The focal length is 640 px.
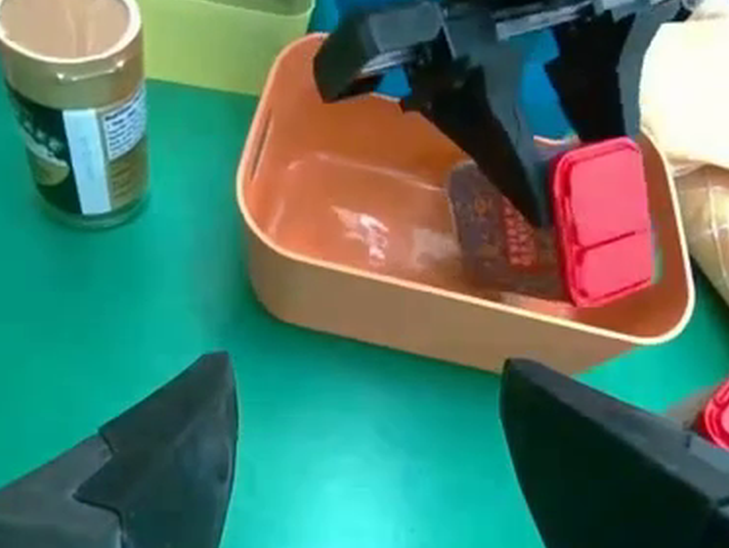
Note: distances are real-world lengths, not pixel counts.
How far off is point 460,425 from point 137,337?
16.3 cm

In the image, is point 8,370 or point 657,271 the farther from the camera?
point 657,271

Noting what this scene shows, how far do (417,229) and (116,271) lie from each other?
169 millimetres

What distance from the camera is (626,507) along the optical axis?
0.072 metres

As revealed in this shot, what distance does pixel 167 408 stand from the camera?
0.080 m

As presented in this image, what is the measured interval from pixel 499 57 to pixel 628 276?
0.102 metres

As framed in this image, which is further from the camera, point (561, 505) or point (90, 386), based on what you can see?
point (90, 386)

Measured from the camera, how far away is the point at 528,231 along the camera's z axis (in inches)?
11.10

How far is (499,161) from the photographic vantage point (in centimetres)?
25.8

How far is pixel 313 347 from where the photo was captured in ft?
1.040

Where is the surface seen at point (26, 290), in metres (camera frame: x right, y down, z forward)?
(-0.165, 0.008, 0.294)

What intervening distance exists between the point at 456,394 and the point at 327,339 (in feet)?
0.232

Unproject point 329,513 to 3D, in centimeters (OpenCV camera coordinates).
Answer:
(-1.6, 10.5, 27.6)

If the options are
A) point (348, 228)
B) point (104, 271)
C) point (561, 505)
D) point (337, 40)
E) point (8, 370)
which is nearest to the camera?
point (561, 505)

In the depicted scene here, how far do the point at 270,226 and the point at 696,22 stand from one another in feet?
1.143

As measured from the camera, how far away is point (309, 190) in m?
0.367

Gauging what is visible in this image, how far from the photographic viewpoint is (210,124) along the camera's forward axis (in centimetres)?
38.0

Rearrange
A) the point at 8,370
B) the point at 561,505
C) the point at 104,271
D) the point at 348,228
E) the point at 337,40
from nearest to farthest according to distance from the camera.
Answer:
the point at 561,505 < the point at 337,40 < the point at 8,370 < the point at 104,271 < the point at 348,228

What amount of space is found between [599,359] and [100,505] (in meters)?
0.263

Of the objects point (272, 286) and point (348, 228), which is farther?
point (348, 228)

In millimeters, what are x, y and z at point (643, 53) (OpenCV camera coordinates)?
(116, -92, 270)

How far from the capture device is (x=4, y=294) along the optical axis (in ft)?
0.953

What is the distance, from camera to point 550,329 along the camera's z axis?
0.876ft
